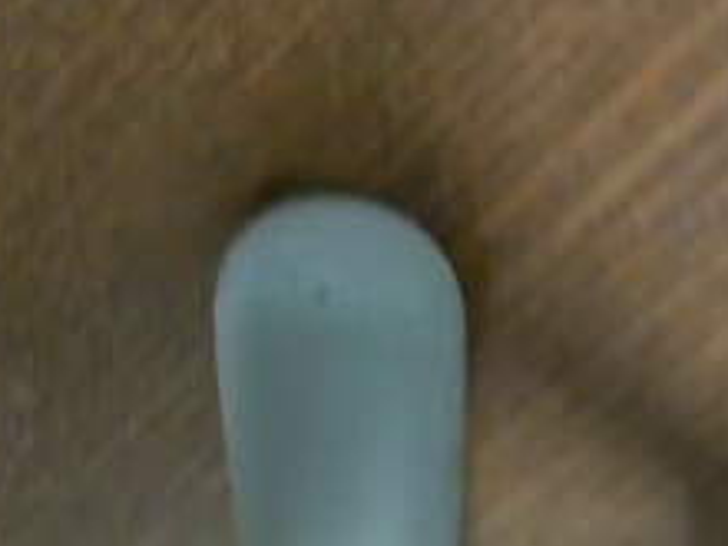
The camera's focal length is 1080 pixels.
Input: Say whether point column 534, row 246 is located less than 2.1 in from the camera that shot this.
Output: no
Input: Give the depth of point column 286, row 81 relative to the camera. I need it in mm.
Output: Somewhere near 94 mm.
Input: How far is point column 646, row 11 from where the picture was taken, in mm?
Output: 85 mm.
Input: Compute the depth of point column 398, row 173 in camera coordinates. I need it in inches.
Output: That's 3.7 in.
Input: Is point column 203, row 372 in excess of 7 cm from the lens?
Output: yes
